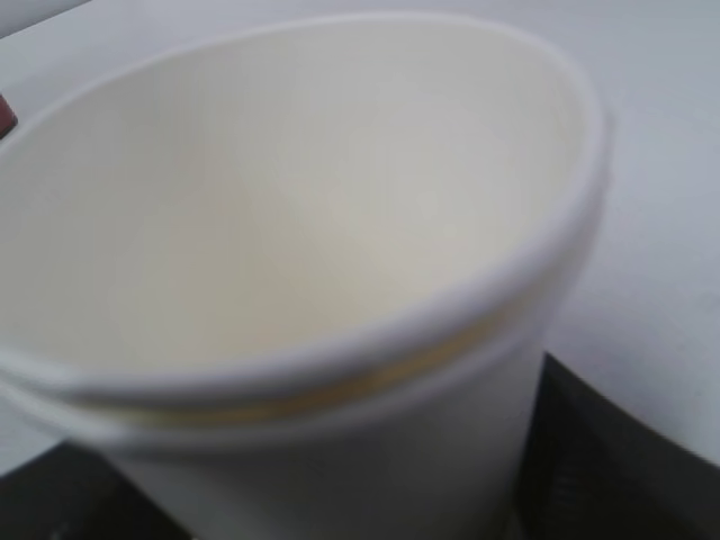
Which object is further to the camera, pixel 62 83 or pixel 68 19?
pixel 68 19

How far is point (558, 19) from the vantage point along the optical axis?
312 millimetres

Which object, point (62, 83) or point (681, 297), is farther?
point (62, 83)

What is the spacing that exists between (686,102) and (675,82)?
0.74 inches

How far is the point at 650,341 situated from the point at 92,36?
0.589 metres

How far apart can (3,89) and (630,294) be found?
520mm

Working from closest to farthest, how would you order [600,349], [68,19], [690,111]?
[600,349], [690,111], [68,19]

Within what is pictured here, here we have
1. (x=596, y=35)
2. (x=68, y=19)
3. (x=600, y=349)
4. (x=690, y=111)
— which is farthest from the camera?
(x=68, y=19)

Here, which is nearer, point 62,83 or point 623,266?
point 623,266

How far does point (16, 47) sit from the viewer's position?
599 millimetres

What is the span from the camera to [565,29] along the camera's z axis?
0.299m

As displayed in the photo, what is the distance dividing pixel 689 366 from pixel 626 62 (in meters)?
0.175

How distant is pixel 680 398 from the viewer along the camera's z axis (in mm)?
121

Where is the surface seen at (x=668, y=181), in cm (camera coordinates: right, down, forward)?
(9.9, -2.2, 18.0)

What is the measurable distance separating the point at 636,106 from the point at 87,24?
60.0 cm

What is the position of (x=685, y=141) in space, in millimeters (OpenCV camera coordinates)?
(114, -38, 196)

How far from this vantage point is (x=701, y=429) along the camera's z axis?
0.115 m

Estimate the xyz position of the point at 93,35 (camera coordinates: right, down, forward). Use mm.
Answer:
(-269, -215, 559)

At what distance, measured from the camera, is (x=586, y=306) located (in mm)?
148

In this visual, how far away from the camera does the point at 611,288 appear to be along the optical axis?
15.0 cm

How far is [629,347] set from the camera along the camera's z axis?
0.135 meters

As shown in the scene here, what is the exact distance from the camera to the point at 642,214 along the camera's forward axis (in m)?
0.170

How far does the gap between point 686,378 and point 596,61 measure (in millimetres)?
184
